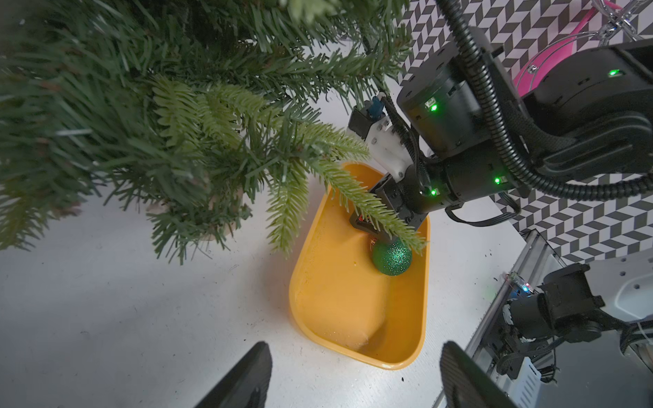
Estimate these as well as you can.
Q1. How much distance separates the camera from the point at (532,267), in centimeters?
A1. 50.7 centimeters

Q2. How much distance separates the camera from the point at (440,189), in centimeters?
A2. 22.5 centimeters

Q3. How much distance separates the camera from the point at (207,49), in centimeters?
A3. 11.7 centimeters

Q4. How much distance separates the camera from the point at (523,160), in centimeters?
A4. 16.4 centimeters

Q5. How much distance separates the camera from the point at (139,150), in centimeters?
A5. 8.0 centimeters

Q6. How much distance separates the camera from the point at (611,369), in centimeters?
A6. 44.3 centimeters

